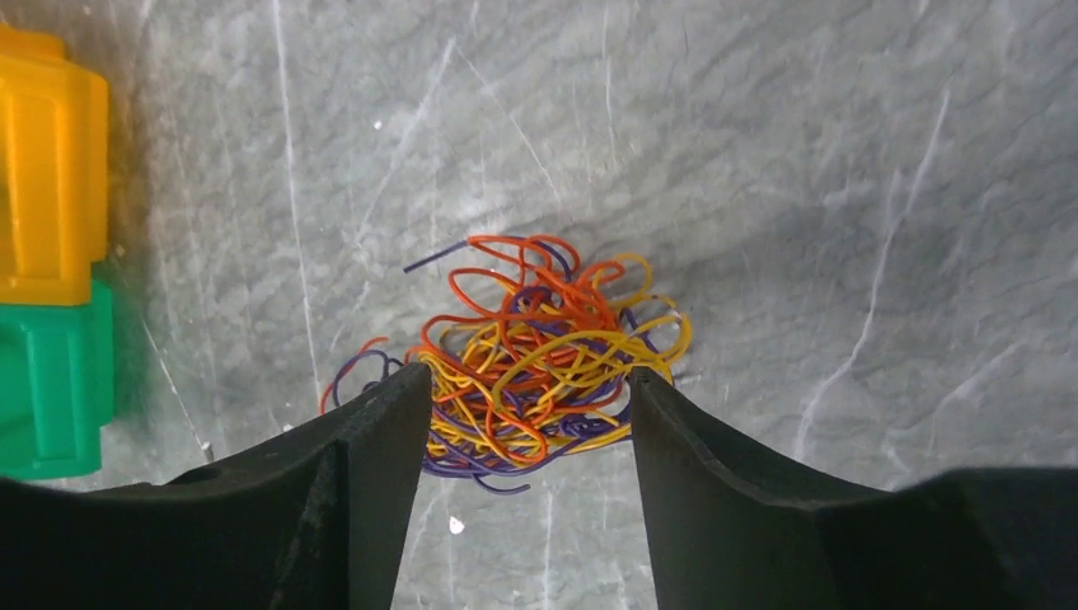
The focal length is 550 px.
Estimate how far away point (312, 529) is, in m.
0.07
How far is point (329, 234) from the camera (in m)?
0.24
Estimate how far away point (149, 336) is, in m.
0.32
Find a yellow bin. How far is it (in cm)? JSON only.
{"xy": [54, 94], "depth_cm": 23.8}
